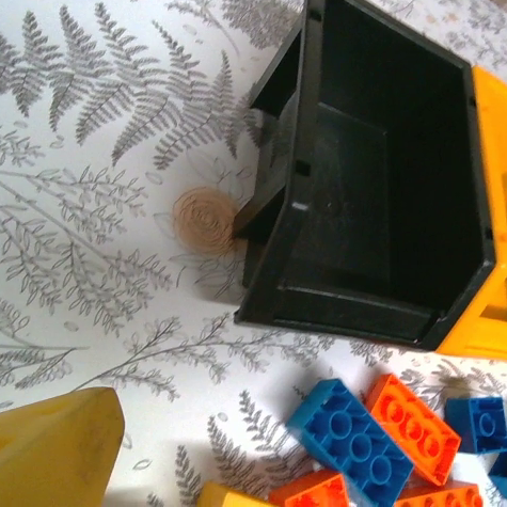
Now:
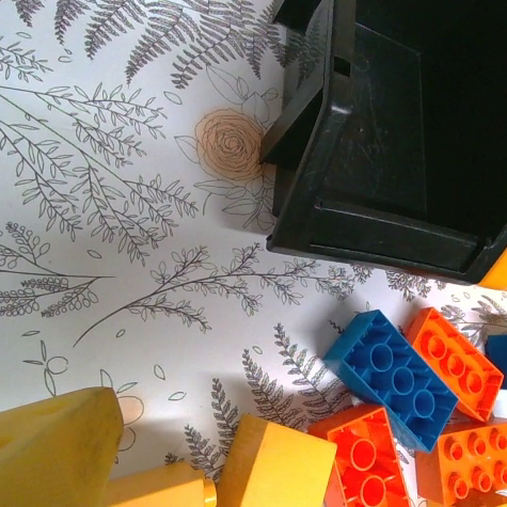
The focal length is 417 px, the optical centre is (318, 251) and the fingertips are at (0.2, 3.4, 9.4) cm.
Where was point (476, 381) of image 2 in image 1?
[434, 445]
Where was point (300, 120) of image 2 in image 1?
[268, 206]
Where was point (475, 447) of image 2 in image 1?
out of view
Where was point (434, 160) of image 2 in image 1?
[397, 232]
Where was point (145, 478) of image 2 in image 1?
out of view
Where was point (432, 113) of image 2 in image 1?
[396, 189]
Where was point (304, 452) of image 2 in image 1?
out of view
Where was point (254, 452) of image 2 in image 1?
out of view
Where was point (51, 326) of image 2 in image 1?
[24, 397]
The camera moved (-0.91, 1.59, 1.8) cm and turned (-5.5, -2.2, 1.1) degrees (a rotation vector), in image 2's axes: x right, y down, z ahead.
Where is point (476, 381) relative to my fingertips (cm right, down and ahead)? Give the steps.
Match in image 1: (434, 445)
Lens distortion: small
Without the rotation = (434, 445) rotated by (5.5, 2.2, -1.1) degrees = (450, 398)
Disparity in x = 450 - 476 = -26 px
Pixels from centre = 450 - 318 = 132 px
Depth = (focal length * move right - pixels from centre * move ahead) / disparity = (417 * (-0.91) - 132 * 1.8) / (-26) = (-379.47 - 237.6) / (-26) = -617.07 / (-26) = 23.7 cm
Right of the camera ~ 9.1 cm
Down from the camera ~ 7.5 cm
Offset = (right, down, depth) - fingertips = (9.1, 7.5, 23.7) - (0.2, 3.4, 9.4) = (8.9, 4.1, 14.3) cm
Between the fingers? no
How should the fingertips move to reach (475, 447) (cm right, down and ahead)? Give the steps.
Match in image 1: out of view, so can't triangulate
Estimated depth ~ 20.7 cm
Right of the camera = (x - centre x) * depth / focal length = (475 - 318) * 20.7 / 417 = 7.8 cm
Down from the camera = (y - centre y) * depth / focal length = (447 - 251) * 20.7 / 417 = 9.7 cm
Offset = (right, down, depth) - fingertips = (7.8, 9.7, 20.7) - (0.2, 3.4, 9.4) = (7.6, 6.3, 11.3) cm
Between the fingers? no
